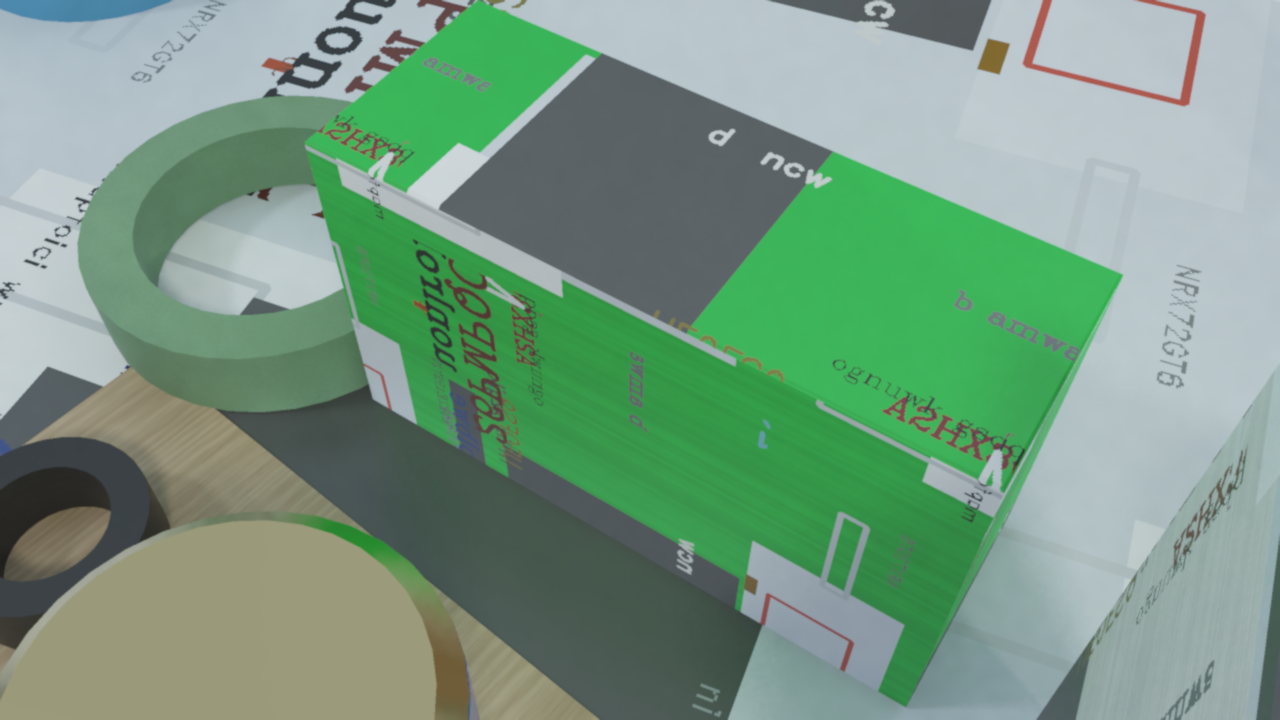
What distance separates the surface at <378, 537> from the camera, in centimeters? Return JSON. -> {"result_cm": 32.0}
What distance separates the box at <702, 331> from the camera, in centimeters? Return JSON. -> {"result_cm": 23.9}
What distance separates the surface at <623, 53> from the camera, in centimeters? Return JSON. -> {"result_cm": 44.5}
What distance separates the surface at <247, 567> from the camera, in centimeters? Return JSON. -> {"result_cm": 17.7}
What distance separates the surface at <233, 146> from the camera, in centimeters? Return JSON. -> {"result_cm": 38.0}
